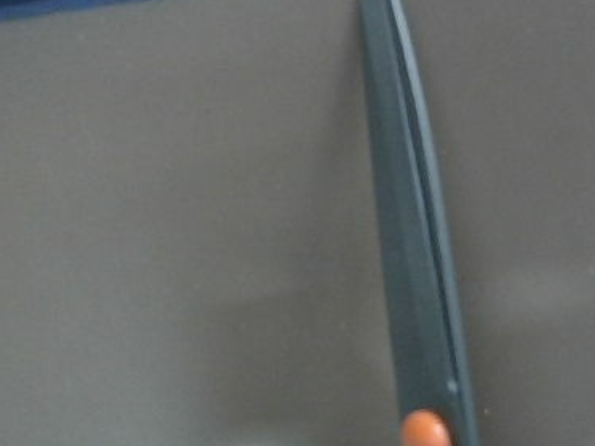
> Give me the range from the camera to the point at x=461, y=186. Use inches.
5.3 inches
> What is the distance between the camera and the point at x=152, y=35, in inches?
5.4 inches
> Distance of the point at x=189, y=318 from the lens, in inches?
5.7 inches
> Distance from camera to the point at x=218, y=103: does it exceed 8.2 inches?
nope
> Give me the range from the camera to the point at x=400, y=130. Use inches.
5.2 inches
